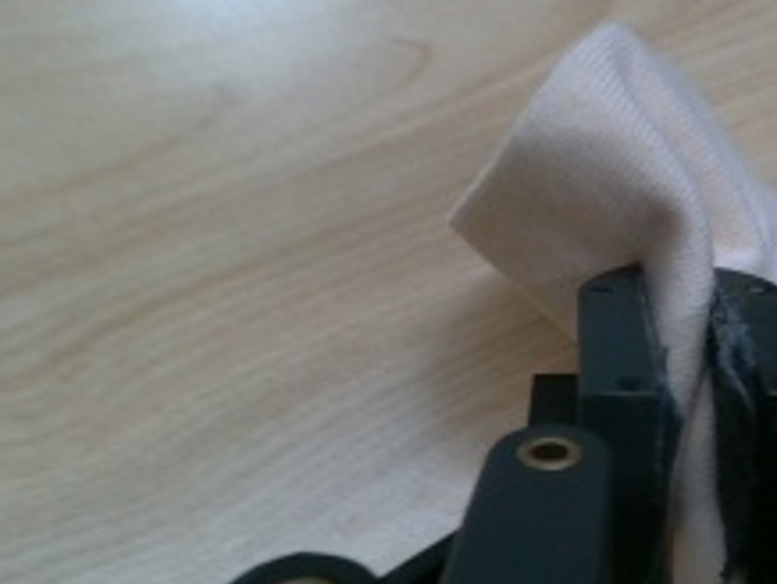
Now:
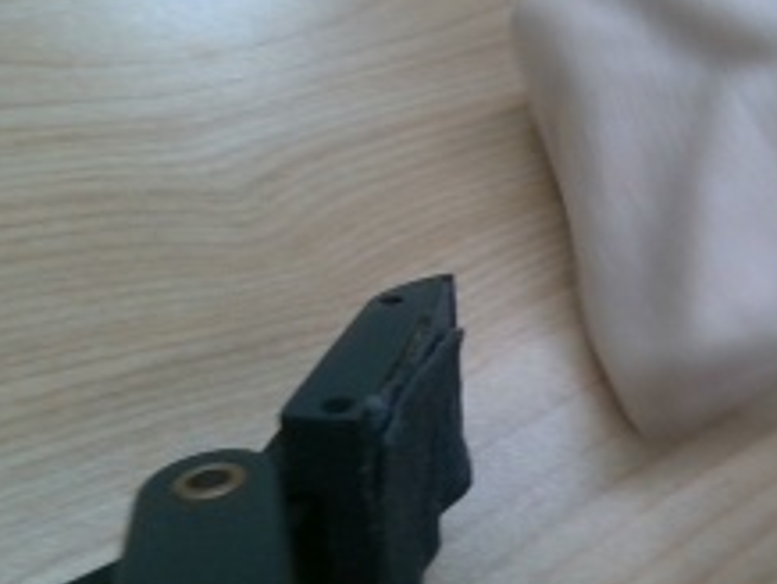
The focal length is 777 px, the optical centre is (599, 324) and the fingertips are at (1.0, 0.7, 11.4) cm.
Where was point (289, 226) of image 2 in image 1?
[86, 413]
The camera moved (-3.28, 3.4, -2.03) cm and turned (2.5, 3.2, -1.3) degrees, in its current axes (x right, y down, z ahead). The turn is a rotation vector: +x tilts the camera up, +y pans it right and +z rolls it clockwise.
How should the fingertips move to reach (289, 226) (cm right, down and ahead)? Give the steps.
Same point in image 1: (86, 413)
Lens distortion: small
With the camera's turn undone = (86, 413) rotated by (-2.5, -3.2, 1.3) degrees = (16, 439)
Disparity in x = 16 - 289 = -273 px
Pixels from centre = 16 - 599 = -583 px
Depth = (focal length * move right - pixels from centre * move ahead) / disparity = (777 * (-3.28) - (-583) * (-2.03)) / (-273) = (-2548.56 - 1183.49) / (-273) = -3732.05 / (-273) = 13.7 cm
Right of the camera = (x - centre x) * depth / focal length = (289 - 599) * 13.7 / 777 = -5.5 cm
Down from the camera = (y - centre y) * depth / focal length = (226 - 324) * 13.7 / 777 = -1.7 cm
From the fingertips = (right, down, depth) - fingertips = (-5.5, -1.7, 13.7) - (1.0, 0.7, 11.4) = (-6.5, -2.4, 2.3) cm
If I closed now, would that point be between the fingertips? no
